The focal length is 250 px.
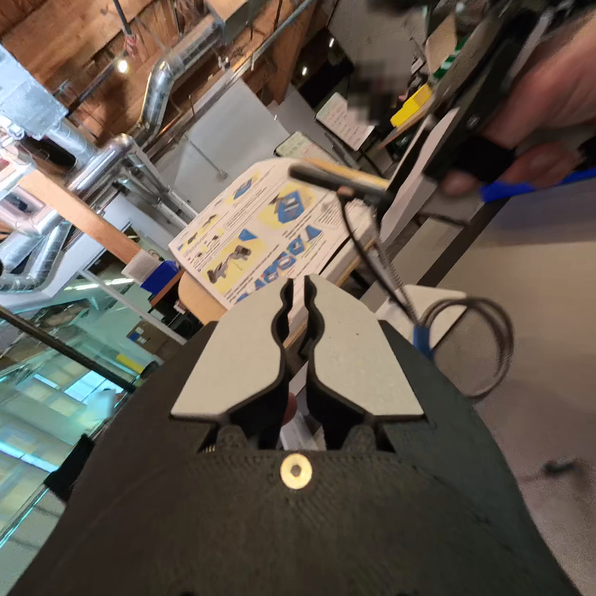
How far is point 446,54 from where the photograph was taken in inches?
78.80

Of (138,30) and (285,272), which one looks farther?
(138,30)

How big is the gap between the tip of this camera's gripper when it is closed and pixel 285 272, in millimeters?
221

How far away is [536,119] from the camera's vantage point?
14.7cm

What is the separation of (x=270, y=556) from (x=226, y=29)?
12.902ft

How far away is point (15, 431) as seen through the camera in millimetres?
4511

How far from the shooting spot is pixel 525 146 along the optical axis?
172 millimetres

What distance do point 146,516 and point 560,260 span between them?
425mm

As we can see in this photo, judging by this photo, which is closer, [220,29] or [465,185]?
[465,185]

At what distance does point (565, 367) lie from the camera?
223 mm

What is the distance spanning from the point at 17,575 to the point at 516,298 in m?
5.791

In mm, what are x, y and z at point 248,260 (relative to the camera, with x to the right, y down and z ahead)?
(-78, -59, 392)

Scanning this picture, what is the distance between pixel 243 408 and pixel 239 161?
4.924 meters

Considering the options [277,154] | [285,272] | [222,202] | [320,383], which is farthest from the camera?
[277,154]

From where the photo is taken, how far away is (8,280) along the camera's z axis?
2504mm

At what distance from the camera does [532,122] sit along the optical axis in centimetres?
14.8

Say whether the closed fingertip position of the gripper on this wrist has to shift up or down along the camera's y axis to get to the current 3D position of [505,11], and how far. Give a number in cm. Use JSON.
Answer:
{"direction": "up", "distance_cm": 14.9}

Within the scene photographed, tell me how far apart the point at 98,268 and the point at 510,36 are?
4840 mm

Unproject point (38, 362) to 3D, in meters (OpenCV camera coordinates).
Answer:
(-4.805, 1.188, 4.632)

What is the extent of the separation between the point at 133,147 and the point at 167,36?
1954 millimetres

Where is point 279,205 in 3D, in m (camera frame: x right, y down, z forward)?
(-0.031, -0.156, 0.422)

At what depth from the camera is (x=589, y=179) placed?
13.29 inches

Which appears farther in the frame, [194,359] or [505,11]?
[505,11]

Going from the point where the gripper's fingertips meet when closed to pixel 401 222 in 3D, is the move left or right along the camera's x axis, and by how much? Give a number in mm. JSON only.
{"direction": "right", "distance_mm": 81}

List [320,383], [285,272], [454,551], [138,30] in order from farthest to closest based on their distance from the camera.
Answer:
[138,30] > [285,272] > [320,383] > [454,551]

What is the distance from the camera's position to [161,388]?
0.069 m

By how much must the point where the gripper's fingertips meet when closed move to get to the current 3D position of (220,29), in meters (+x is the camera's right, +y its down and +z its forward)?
(-0.819, -2.823, 2.501)
